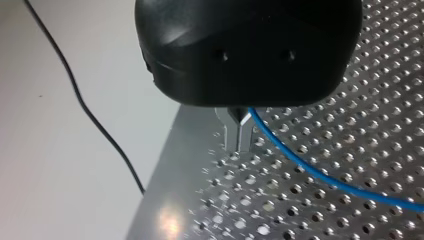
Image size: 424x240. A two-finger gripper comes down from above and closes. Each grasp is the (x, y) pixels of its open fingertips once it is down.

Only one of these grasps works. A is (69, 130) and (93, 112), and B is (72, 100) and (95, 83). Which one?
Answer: B

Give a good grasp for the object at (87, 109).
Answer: [[76, 111], [98, 96]]

